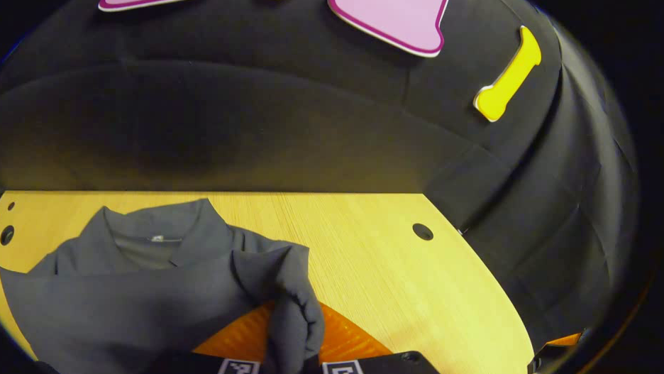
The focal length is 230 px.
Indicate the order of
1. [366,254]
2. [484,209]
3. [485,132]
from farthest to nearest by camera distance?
1. [484,209]
2. [485,132]
3. [366,254]

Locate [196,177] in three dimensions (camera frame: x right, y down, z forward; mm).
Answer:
(-192, -18, 284)

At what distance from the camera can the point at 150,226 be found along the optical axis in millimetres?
239

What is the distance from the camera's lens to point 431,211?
0.539 metres

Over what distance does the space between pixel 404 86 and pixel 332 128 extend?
0.114 m

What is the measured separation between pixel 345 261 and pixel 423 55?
0.335m

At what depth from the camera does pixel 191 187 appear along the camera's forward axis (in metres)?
0.298

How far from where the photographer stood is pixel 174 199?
0.298 meters

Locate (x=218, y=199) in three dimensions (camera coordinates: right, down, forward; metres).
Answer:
(-0.185, 0.022, 0.337)

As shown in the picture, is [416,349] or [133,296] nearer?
[133,296]

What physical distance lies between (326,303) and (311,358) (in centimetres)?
19.6

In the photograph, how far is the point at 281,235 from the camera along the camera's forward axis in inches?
12.85

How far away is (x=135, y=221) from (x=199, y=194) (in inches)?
4.72

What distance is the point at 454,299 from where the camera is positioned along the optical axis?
299 mm

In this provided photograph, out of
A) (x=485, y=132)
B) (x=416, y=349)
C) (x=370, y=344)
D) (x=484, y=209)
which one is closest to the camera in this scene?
(x=370, y=344)

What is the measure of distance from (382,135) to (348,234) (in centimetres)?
19.0

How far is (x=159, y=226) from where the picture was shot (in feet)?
0.810

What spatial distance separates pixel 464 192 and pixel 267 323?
27.66 inches

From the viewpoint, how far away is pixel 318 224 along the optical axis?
0.373m

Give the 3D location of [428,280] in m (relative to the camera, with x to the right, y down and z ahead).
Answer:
(0.167, 0.169, 0.325)

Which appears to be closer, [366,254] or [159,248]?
[159,248]

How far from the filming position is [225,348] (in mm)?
67

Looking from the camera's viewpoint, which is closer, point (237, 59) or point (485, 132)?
point (237, 59)
